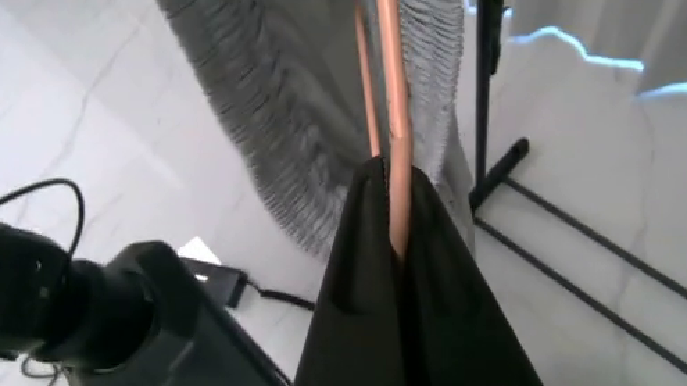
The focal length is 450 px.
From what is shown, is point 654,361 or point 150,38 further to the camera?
point 150,38

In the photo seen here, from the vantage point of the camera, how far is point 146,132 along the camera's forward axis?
156.9 cm

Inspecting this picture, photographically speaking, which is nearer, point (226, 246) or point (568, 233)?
point (568, 233)

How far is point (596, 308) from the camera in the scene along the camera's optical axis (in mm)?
1012

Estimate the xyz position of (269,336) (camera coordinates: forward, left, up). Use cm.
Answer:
(116.2, 18.9, -36.9)

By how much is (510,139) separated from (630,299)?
50.7 centimetres

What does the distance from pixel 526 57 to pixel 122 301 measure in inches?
53.32

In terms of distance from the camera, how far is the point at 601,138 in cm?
120.9

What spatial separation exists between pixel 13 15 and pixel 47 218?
4.033 ft

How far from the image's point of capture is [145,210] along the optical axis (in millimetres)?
1409

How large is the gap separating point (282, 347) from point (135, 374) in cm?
76.2

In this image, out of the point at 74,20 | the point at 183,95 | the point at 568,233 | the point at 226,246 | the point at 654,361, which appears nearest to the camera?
the point at 654,361

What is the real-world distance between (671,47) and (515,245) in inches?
25.28

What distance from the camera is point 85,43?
6.168ft

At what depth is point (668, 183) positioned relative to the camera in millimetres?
1108

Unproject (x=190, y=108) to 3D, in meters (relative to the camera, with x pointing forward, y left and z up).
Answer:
(1.590, 0.539, 0.297)

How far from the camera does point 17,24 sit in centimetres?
205.5

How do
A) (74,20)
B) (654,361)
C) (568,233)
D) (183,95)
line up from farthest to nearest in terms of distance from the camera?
(74,20) → (183,95) → (568,233) → (654,361)

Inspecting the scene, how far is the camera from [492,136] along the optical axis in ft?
4.227

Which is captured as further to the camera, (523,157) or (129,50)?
(129,50)

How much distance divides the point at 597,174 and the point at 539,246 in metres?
0.260

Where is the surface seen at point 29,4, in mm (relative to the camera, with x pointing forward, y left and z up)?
(2109, 1481, 889)

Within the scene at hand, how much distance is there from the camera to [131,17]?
190.5 cm
